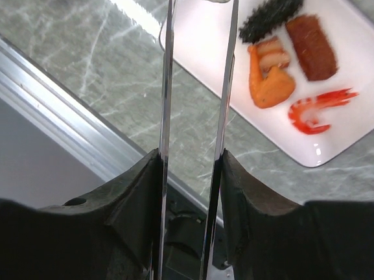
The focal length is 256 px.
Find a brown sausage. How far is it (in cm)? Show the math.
Position in the image: (311, 47)
Opposite edges: (300, 15), (325, 79)
Span in the image = sqrt((325 - 300)^2 + (79 - 15)^2) = 69 px
Physical span ≈ 7.2 cm
Depth = focal length * physical span / span in the image = 256 * 7.2 / 69 = 26.7 cm
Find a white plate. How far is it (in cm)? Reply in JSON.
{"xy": [369, 98], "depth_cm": 27.3}
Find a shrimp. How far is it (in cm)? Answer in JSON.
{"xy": [314, 107], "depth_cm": 28.9}
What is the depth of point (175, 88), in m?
0.339
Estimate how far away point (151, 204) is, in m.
0.112
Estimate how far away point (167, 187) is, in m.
0.400
